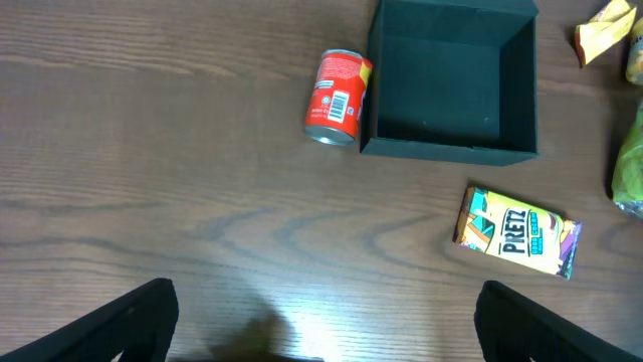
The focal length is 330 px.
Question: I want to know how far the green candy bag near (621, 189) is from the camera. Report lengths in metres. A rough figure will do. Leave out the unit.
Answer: 0.43

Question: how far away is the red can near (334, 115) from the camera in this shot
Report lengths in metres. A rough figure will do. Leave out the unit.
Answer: 0.38

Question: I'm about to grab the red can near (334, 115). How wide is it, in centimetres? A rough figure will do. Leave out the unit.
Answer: 6

